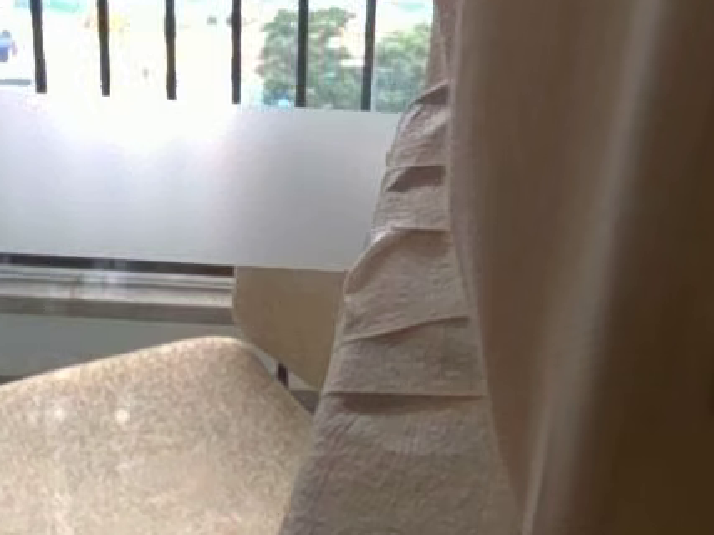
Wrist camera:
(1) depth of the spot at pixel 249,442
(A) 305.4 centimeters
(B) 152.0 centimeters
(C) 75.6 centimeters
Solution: (B)
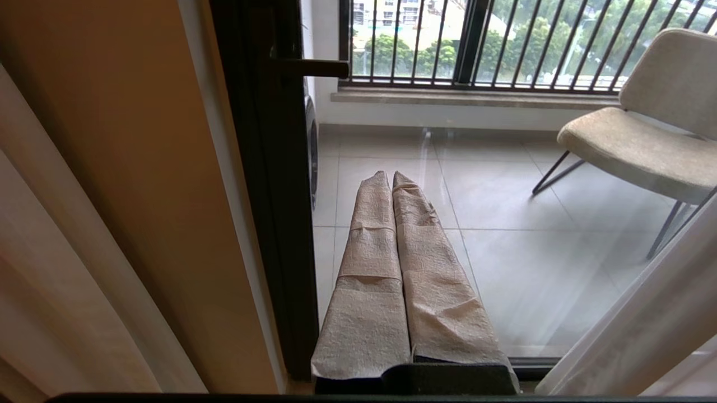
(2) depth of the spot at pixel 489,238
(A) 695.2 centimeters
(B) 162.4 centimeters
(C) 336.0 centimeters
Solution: (B)
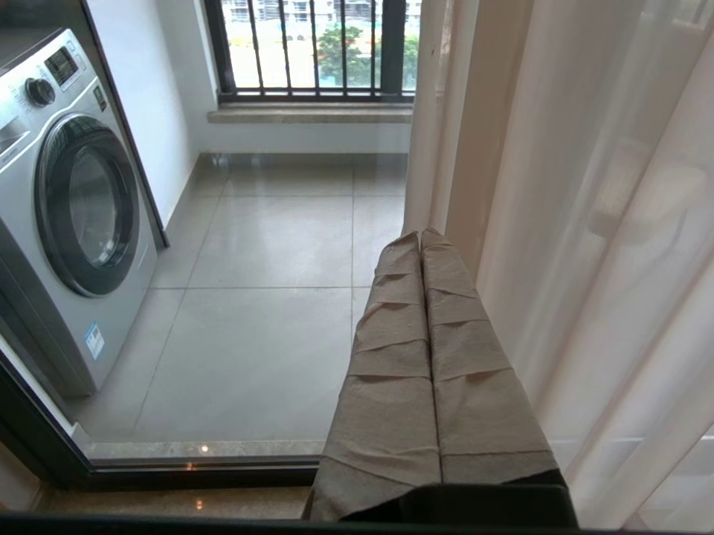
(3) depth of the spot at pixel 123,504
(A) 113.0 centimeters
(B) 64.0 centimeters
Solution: (A)
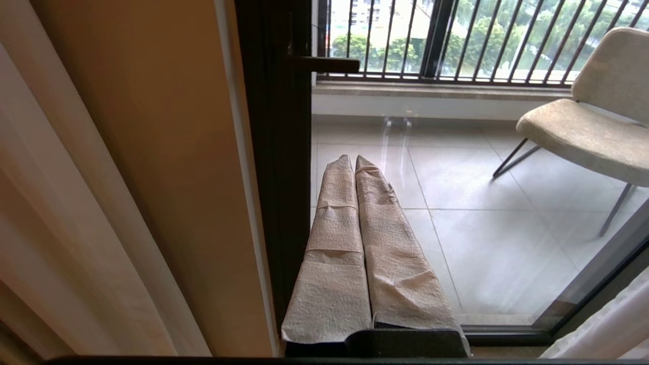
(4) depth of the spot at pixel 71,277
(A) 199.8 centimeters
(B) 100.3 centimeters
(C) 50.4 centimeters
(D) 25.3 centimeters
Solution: (C)
